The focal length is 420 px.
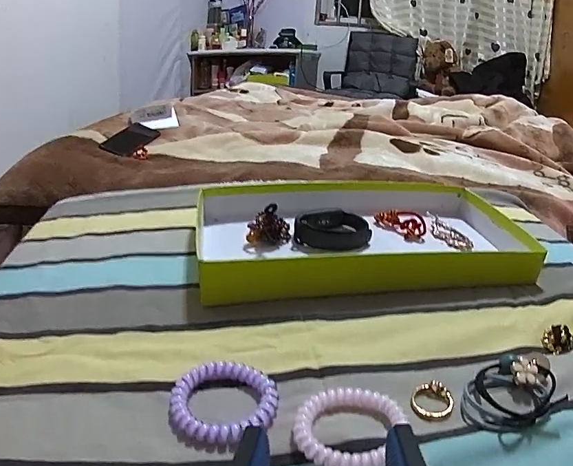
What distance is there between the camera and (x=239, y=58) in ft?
8.580

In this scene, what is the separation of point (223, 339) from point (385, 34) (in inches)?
106.50

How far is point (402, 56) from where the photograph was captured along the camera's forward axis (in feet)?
7.931

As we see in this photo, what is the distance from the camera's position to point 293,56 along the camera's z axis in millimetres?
2493

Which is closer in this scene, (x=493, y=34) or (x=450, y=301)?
(x=450, y=301)

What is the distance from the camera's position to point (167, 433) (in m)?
0.178

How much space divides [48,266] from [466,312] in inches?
13.25

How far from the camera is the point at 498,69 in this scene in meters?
2.267

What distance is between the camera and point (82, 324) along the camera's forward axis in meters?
0.253

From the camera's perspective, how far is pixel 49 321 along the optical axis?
10.03 inches

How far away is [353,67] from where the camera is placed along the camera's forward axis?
2.561m

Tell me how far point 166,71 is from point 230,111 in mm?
1418

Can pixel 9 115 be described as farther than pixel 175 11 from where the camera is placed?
No

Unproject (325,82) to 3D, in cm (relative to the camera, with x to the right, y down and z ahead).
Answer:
(22.4, -97.2, 259.5)

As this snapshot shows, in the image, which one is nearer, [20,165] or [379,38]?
[20,165]

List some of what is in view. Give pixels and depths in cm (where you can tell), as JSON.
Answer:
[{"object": "purple coil hair tie", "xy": [222, 400]}, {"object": "pink coil hair tie", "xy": [351, 430]}, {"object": "black fitness band", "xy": [332, 230]}, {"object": "gold ring", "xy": [433, 398]}, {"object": "green box", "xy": [371, 275], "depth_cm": 28.3}, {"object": "dark beaded hair tie", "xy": [267, 227]}]

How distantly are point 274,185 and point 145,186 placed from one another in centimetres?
37.5

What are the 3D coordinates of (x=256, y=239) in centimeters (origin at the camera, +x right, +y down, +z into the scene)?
(-2.4, 0.5, 34.9)
